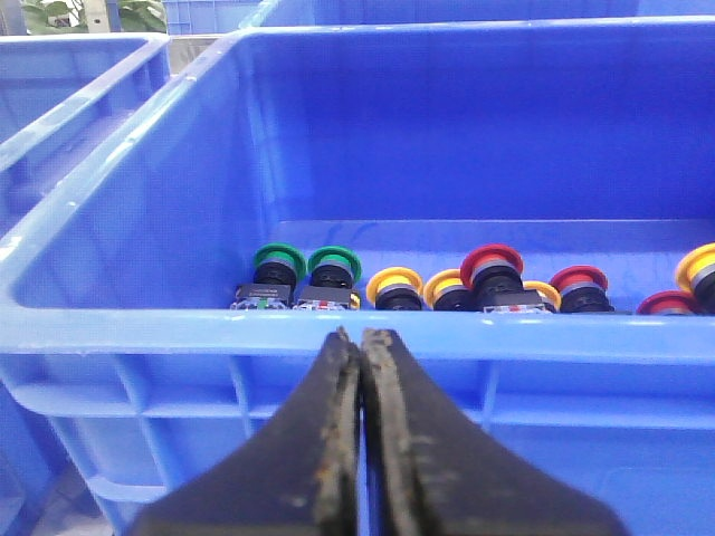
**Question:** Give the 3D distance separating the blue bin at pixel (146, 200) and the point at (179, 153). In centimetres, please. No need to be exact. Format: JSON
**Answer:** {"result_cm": 5}

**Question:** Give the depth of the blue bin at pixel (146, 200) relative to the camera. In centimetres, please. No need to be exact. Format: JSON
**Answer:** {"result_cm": 24}

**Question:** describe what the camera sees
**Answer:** A dark gripper points at an open blue plastic bin holding several small black parts with green, yellow and red round rims, with more blue bins around it.

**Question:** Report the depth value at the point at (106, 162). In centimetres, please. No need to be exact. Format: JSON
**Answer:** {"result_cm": 22}

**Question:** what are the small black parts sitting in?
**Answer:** They're inside an open blue plastic bin.

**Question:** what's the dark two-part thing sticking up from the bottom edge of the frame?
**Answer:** It looks like the gripper's pair of fingers, closed together.

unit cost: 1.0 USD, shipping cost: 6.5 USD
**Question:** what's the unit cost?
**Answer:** The unit cost is 1.0 USD.

